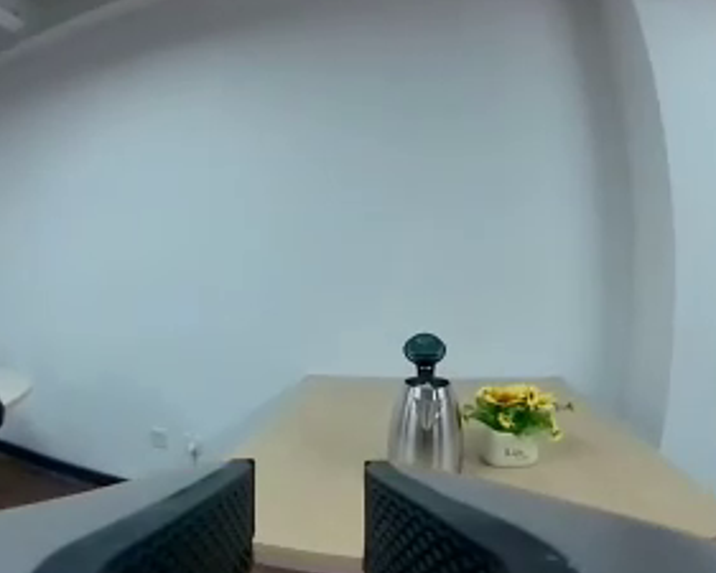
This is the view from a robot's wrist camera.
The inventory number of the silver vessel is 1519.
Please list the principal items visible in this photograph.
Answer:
Metal vessel, potted flowers, table, gripper jaws, wall outlet
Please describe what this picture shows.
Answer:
A robotic gripper faces a light wooden table against a pale wall, on which a shiny metal vessel with a dark top stands beside a small white pot of yellow flowers.
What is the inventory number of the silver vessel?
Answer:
1519
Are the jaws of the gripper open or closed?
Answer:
Open
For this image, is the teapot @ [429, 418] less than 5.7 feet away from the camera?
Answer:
Yes
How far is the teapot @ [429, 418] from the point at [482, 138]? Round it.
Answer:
~4 feet
